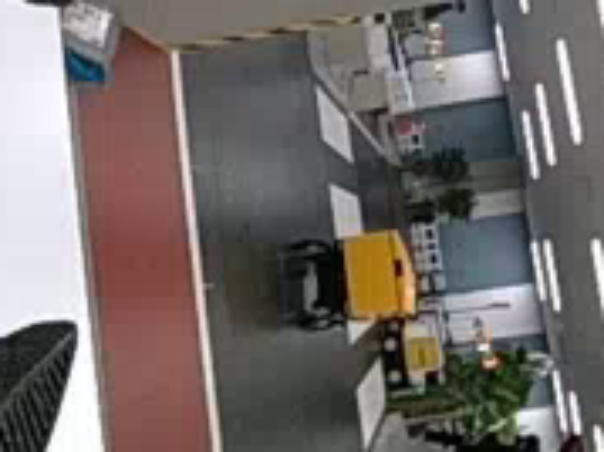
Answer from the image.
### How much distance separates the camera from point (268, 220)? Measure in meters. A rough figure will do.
4.50 meters

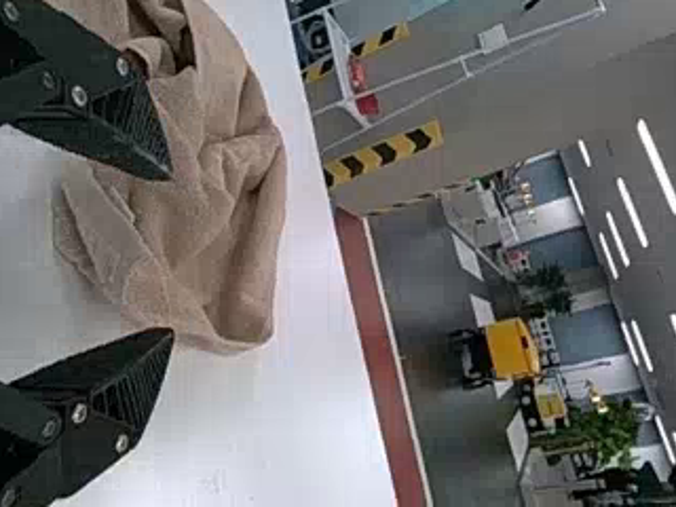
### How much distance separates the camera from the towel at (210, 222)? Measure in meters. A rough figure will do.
0.32 meters

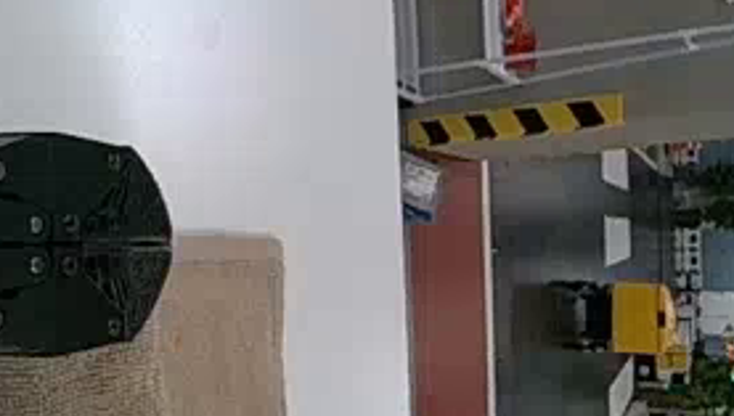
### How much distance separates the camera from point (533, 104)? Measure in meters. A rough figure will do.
2.05 meters

